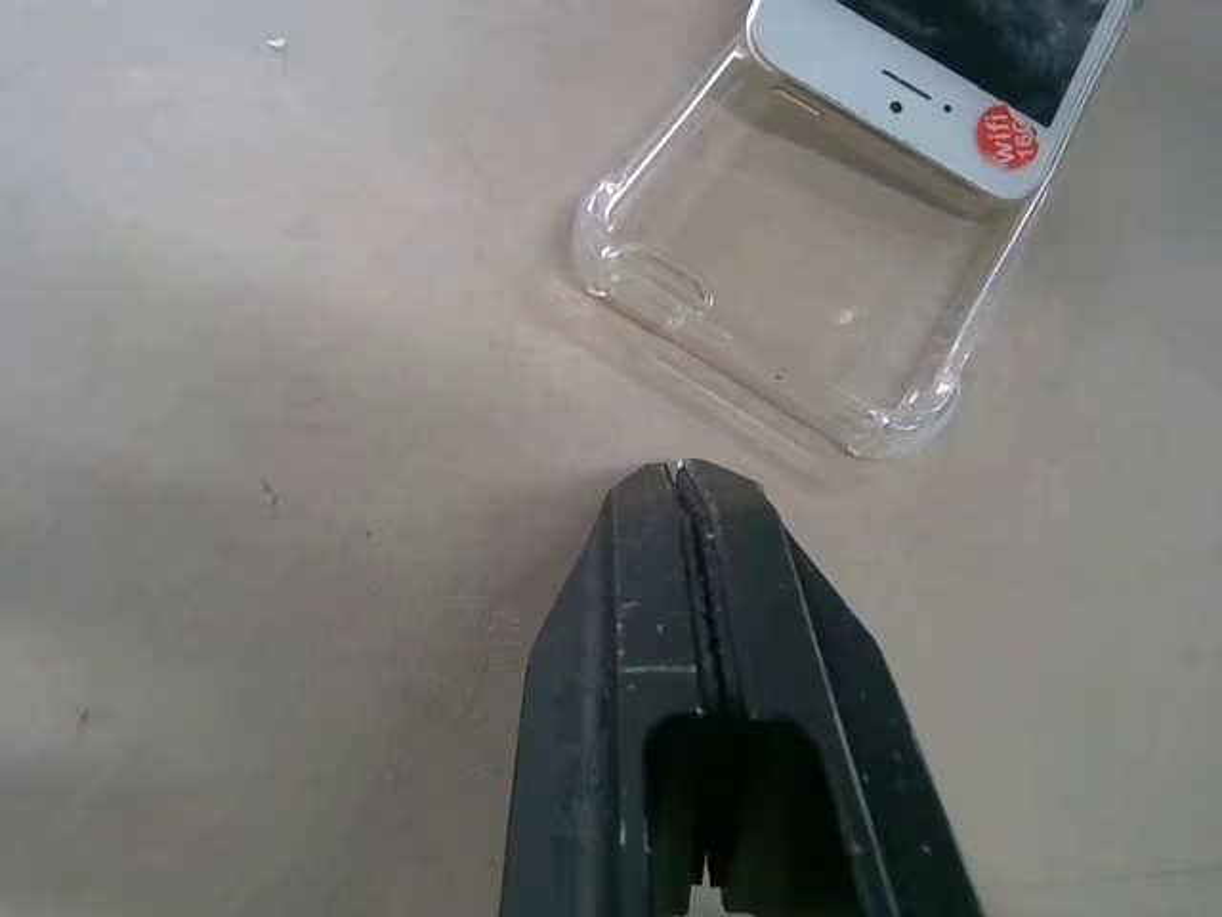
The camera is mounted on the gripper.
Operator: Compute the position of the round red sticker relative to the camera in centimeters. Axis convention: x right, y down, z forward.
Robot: (6.3, -5.1, 11.8)
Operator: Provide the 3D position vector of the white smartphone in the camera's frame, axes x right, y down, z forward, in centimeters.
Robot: (5.8, -6.1, 12.0)
